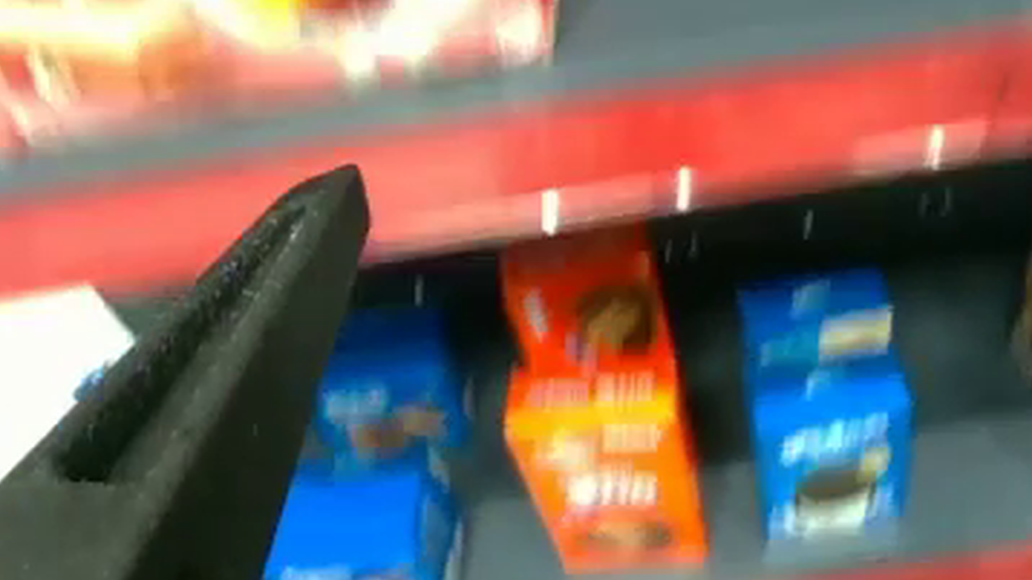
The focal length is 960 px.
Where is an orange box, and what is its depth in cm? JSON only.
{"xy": [595, 434], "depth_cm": 55.2}
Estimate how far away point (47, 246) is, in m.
0.362
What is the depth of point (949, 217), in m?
0.823
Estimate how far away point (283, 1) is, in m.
0.334
